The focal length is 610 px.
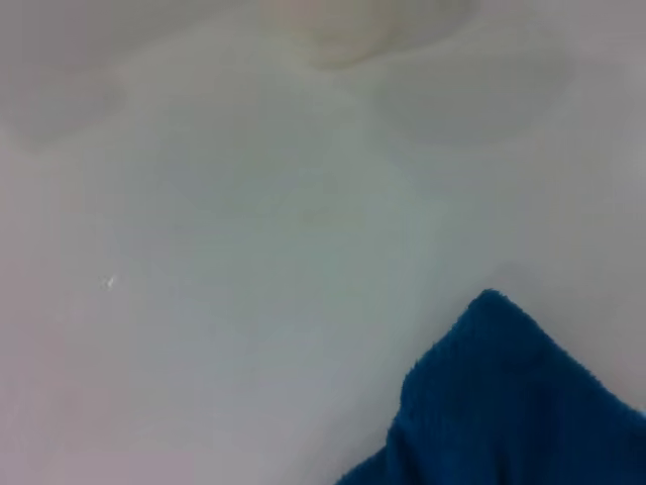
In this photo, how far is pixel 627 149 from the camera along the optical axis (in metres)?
0.23

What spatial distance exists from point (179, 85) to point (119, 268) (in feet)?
0.28

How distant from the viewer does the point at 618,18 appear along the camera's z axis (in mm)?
246

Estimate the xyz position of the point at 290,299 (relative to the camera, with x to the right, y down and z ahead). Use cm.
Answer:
(-1.5, 2.1, 23.5)

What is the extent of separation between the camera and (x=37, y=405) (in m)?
0.23

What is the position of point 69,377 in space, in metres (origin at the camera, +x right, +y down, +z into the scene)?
(-0.100, 0.051, 0.237)

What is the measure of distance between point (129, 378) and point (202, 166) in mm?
89

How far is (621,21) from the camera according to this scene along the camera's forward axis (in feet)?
0.81

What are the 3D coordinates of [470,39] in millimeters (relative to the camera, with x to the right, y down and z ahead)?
(59, -86, 259)

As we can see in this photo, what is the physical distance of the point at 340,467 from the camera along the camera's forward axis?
0.21m

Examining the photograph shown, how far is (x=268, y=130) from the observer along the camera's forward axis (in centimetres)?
25.5

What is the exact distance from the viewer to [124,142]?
0.27 metres

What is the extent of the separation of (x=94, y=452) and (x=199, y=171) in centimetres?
11.5

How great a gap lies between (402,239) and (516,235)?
42mm

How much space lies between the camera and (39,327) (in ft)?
0.80

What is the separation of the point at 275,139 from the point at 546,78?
112 millimetres

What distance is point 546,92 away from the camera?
243mm

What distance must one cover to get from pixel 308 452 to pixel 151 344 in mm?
73
